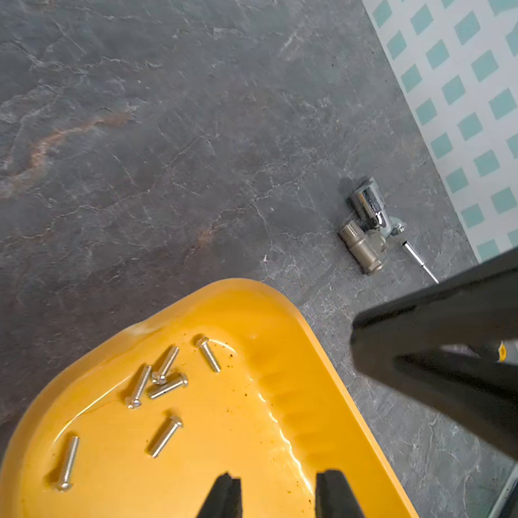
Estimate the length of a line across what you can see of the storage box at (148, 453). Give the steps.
True size: about 19.2 cm
Endpoints: (5, 453), (383, 453)
Apparent size = 383 - 5 = 378 px
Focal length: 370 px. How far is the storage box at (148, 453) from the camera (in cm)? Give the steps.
Depth = focal length * true size / apparent size = 370 * 19.2 / 378 = 18.8 cm
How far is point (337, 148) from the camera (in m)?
0.424
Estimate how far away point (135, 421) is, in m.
0.213
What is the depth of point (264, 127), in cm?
36.0
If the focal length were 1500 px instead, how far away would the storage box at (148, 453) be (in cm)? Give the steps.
Depth = focal length * true size / apparent size = 1500 * 19.2 / 378 = 76.2 cm
